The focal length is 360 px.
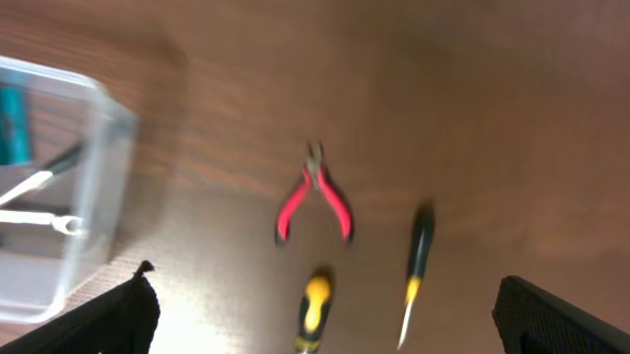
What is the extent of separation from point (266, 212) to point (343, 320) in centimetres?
14.4

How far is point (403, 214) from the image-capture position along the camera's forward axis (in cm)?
39.1

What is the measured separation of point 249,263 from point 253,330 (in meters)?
0.071

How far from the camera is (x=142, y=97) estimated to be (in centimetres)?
36.1

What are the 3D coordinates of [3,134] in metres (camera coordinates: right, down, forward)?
(-0.293, -0.040, 0.338)

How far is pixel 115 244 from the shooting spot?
359 mm

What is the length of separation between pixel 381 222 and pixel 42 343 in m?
0.349

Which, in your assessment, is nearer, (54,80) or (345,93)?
(54,80)

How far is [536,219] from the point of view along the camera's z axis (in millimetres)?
408

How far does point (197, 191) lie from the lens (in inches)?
14.45

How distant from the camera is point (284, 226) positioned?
0.377 metres

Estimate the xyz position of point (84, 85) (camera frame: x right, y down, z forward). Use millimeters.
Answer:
(-166, -66, 257)

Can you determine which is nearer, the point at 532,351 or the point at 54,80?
the point at 532,351

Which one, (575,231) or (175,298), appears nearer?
(175,298)

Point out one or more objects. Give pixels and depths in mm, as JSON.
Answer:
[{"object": "container", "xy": [83, 213], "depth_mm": 265}, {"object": "yellow-and-black screwdriver", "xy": [312, 306], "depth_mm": 352}, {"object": "thin black screwdriver", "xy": [415, 267], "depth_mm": 378}]

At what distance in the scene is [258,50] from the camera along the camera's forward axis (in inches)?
14.65

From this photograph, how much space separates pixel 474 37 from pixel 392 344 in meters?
0.358

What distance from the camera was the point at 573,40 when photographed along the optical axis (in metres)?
0.410
